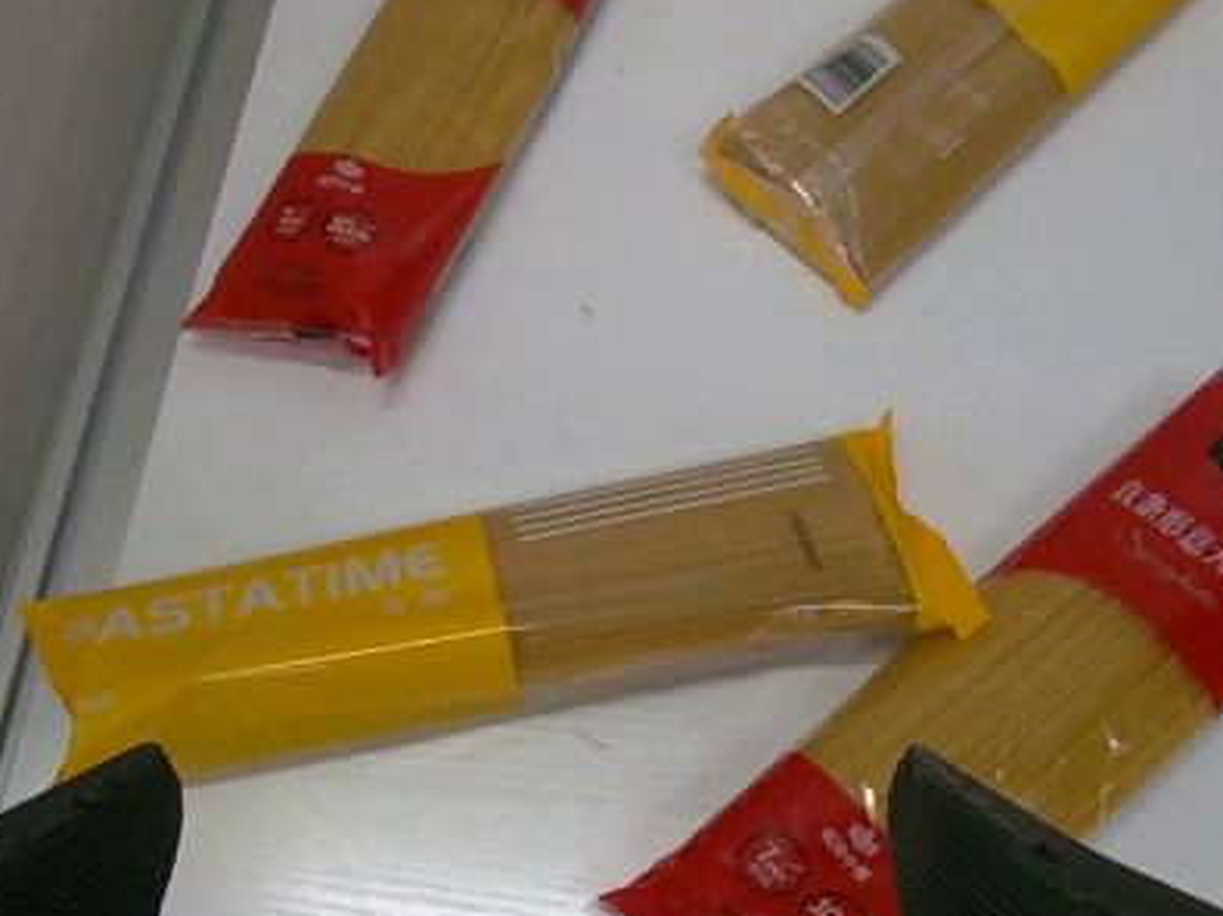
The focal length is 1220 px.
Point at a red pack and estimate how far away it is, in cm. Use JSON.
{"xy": [358, 234], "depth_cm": 43.8}
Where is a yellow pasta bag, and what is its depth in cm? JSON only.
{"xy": [880, 141], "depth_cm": 45.7}
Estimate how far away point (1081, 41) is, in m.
0.480
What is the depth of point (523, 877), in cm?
39.0
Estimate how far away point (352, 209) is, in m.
0.442
